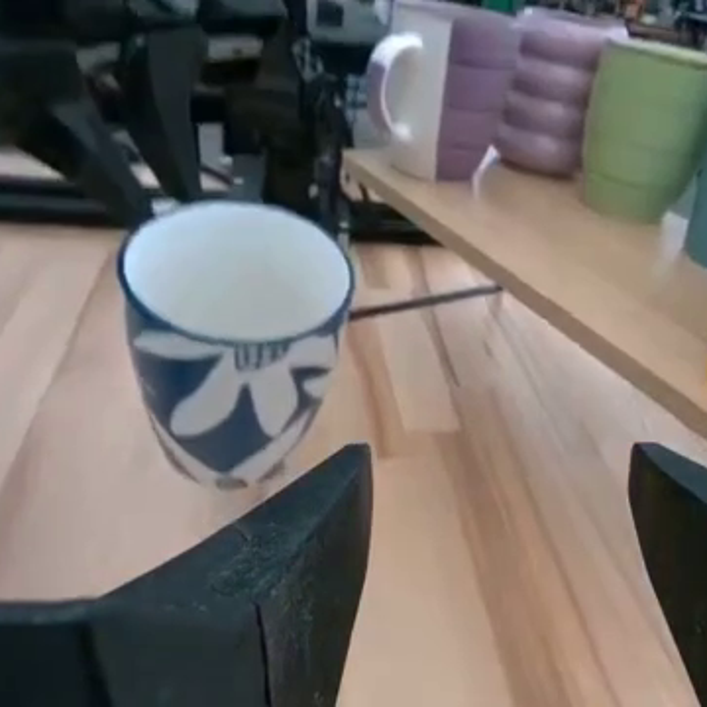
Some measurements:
If a gradient fades the image to black at its top edge, which of the purple mug at (442, 61) or the blue-patterned white mug at (232, 271) would be dimmed more? The purple mug
Cropping away the lower part of the picture bit by bit, which of the purple mug at (442, 61) or the blue-patterned white mug at (232, 271) is the last to remain? The purple mug
Reading this image like a line of Arabic text, which would you reach first, the purple mug at (442, 61) or the blue-patterned white mug at (232, 271)? The purple mug
If depth keying removed only the more distant of the purple mug at (442, 61) and the blue-patterned white mug at (232, 271), would the blue-patterned white mug at (232, 271) stay in the picture? Yes
To drag the purple mug at (442, 61) away from the blue-patterned white mug at (232, 271), should I pull it rightward in the picture? Yes
To bring the camera into contact with one of the purple mug at (442, 61) or the blue-patterned white mug at (232, 271), which needs less travel? The blue-patterned white mug
